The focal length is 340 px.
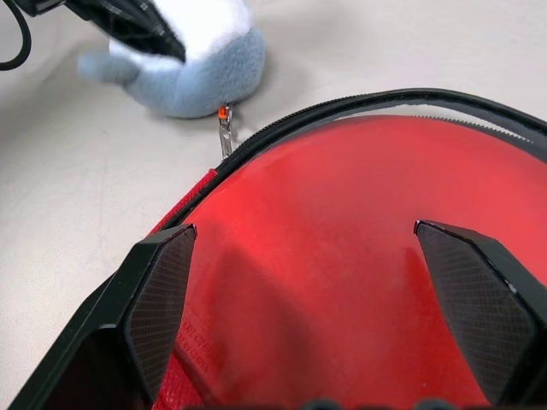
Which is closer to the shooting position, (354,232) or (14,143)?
(354,232)

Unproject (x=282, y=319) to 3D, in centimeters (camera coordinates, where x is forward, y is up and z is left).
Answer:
(10.7, -3.7, -0.4)

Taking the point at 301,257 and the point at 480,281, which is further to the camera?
the point at 301,257

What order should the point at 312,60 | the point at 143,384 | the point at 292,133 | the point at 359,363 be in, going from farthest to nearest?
the point at 312,60 → the point at 292,133 → the point at 359,363 → the point at 143,384

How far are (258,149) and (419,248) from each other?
74 mm

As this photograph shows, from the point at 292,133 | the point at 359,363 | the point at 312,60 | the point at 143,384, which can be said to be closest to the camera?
the point at 143,384

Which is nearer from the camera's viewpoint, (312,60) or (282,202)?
(282,202)

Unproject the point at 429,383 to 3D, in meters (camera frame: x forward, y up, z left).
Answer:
(0.087, -0.047, -0.042)

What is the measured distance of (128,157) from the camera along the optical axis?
0.673 ft

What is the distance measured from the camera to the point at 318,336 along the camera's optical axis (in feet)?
0.34

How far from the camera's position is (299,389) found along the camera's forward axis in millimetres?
98

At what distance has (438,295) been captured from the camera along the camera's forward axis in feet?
0.29

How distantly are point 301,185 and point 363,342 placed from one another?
0.06 meters

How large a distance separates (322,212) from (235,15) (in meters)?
0.12

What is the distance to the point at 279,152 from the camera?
138 millimetres

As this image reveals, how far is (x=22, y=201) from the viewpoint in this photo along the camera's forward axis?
0.652 ft

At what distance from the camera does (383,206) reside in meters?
0.12

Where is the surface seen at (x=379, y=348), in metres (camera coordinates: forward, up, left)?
(0.097, -0.042, -0.032)

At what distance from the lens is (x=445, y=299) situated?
8.6 cm

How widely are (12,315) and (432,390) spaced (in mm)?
181

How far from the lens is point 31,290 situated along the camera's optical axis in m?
0.17

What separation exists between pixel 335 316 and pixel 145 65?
0.16m

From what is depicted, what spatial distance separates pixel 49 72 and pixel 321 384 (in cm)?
29.4
